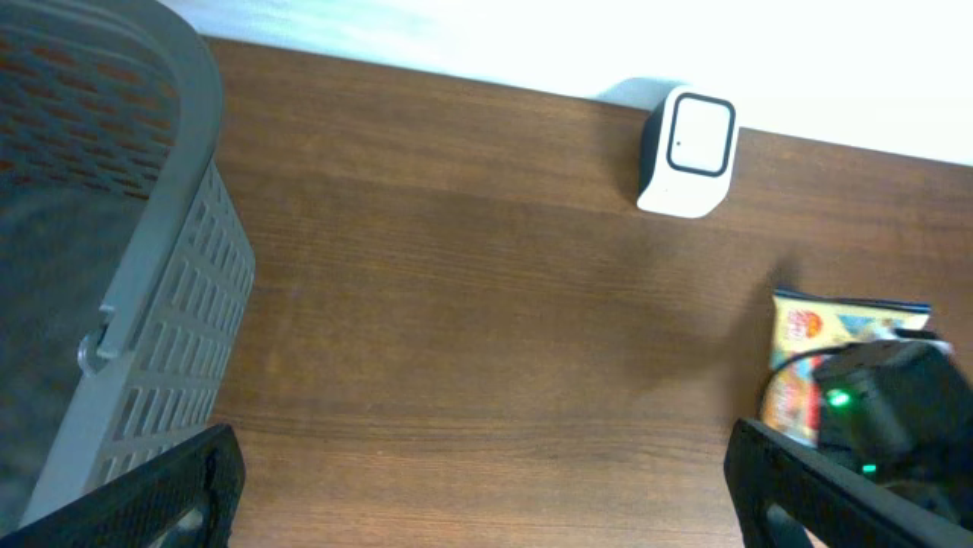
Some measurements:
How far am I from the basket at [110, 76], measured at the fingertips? 13.5 in
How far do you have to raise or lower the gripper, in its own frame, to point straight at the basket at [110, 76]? up 2.0 in
